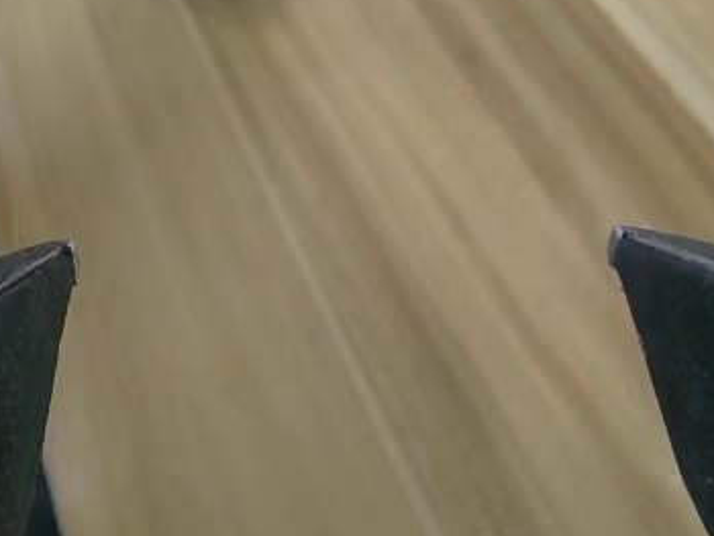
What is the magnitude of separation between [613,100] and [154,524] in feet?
0.712

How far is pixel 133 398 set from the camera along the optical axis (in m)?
0.274

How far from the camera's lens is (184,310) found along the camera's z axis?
28.3 centimetres

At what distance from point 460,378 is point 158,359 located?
0.336 feet

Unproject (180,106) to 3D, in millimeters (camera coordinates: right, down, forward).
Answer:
(-72, -65, 316)

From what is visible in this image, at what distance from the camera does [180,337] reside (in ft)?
0.917

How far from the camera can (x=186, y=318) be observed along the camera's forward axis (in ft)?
0.925

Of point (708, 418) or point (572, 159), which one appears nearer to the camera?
point (708, 418)

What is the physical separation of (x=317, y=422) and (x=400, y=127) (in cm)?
11.4

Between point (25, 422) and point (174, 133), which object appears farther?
point (174, 133)

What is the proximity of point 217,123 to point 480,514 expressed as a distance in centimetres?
17.1

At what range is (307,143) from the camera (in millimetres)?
304

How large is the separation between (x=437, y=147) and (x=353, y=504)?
0.128 m

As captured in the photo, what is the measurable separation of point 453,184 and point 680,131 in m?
0.082

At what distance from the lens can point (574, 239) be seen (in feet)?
0.913

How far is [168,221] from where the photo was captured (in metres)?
0.297

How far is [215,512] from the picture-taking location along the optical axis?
0.257 meters

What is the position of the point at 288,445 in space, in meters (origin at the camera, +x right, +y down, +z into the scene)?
(-0.022, 0.056, 0.261)

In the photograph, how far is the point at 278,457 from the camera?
0.260m

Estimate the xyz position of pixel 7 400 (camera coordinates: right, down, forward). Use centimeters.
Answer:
(-3.4, 1.3, 7.7)
